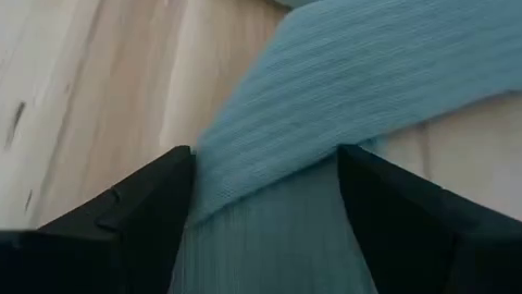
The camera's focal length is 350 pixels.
Input: Give the distance from the end effector fingertips to the ribbed strip at pixel (266, 173). Give it in centimetres. Round it.
Output: 1 cm
